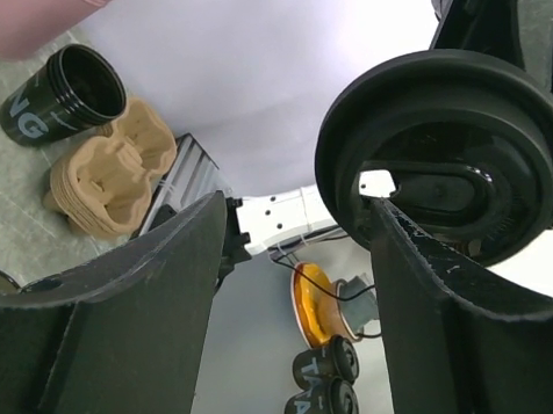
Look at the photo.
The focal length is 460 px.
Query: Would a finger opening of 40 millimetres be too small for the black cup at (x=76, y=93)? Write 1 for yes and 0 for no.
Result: 1
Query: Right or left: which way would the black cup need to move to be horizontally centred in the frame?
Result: right
